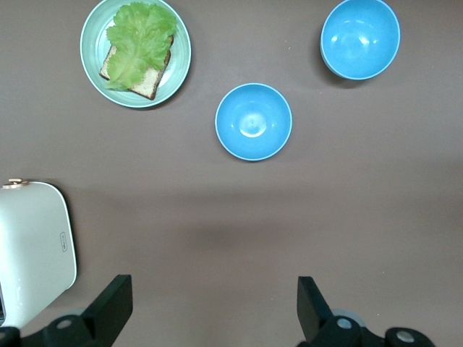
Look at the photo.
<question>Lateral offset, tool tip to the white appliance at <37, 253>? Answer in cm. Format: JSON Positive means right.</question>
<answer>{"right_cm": -31.6}</answer>
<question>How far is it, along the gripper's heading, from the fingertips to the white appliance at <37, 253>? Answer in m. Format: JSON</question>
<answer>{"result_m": 0.291}</answer>
